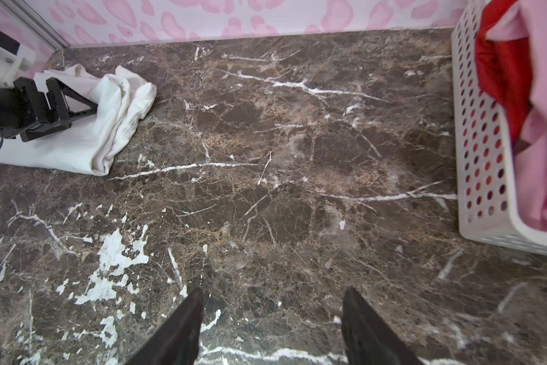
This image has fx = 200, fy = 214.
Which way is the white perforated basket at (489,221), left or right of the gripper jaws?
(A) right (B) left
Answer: A
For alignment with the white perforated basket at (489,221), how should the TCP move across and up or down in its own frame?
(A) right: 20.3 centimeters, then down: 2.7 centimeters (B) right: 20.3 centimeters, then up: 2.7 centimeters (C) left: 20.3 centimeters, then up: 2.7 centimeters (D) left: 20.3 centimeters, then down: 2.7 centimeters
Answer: A
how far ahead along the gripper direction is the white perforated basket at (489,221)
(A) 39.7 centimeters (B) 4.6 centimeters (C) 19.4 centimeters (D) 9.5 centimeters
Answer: D
